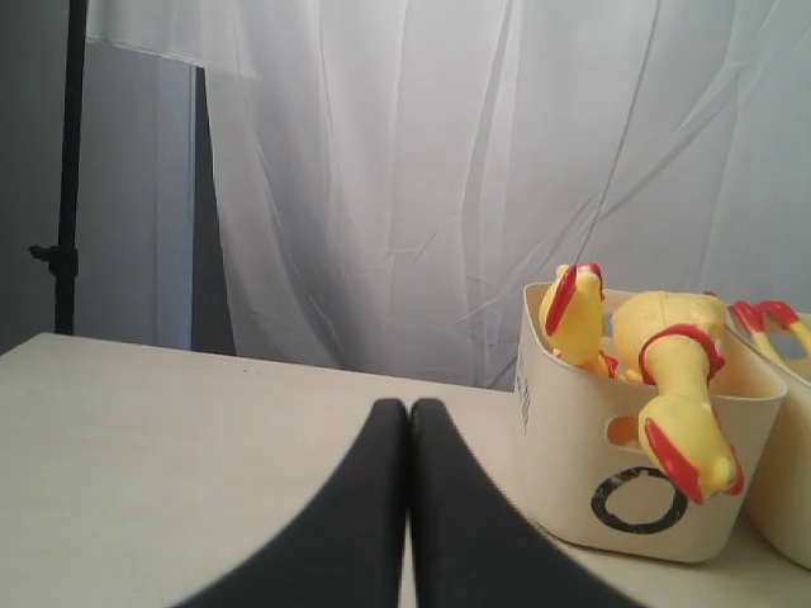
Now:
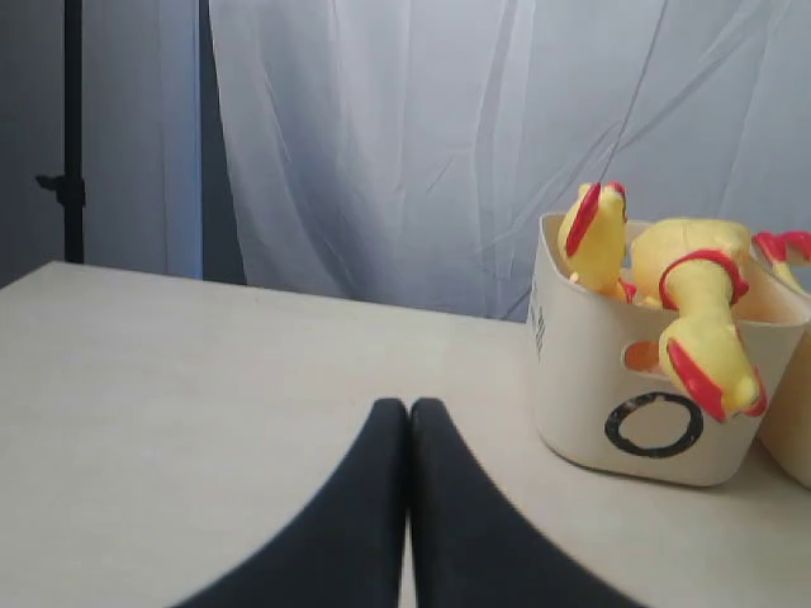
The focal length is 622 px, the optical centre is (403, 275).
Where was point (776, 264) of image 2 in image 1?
[754, 333]
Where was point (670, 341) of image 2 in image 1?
[648, 421]
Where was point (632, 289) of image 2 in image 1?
[614, 362]
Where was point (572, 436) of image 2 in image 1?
[559, 511]
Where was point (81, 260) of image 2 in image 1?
[71, 331]
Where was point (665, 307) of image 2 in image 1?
[645, 381]
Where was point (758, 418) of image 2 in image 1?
[738, 496]
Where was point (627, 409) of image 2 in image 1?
[613, 484]
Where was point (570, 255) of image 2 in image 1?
[550, 333]
